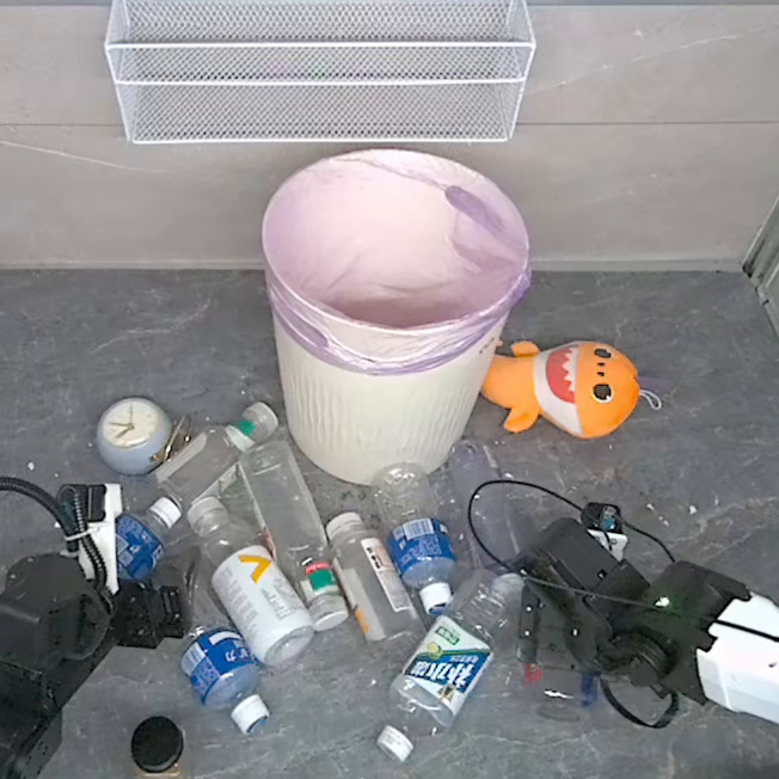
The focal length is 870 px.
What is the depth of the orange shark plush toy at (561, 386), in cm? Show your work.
Endpoints: (559, 432), (563, 341)
Actual size ≈ 10.7 cm
Size in pixels = sqrt((563 - 559)^2 + (432 - 341)^2) = 91 px
Depth = focal length * actual size / size in pixels = 870 * 10.7 / 91 = 102.3 cm
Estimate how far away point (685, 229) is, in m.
1.221
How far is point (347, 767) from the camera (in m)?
0.822
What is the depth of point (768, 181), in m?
1.154
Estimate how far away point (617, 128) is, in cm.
108.4
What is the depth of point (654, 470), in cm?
103.0
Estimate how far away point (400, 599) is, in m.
0.880
